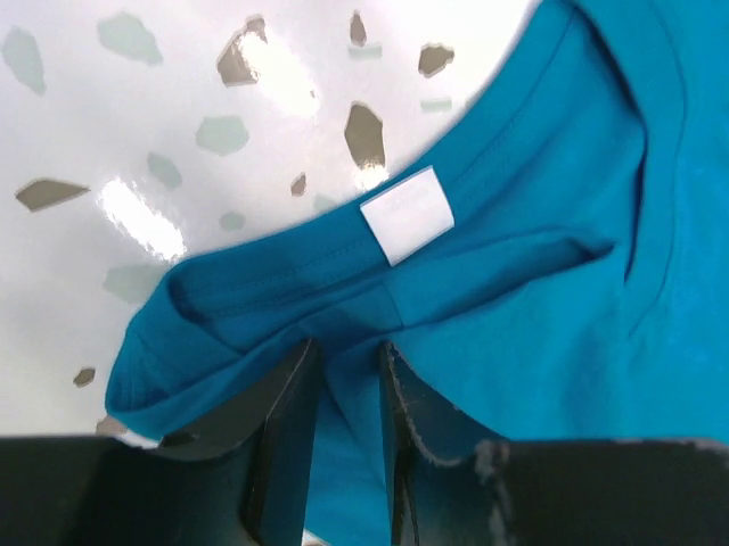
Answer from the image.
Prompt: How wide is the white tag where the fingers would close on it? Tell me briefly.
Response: Around 2.6 cm, I'd say.

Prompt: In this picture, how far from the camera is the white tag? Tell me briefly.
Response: Maybe 14.4 cm.

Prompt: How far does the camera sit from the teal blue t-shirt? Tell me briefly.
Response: The camera is 15.7 cm from the teal blue t-shirt.

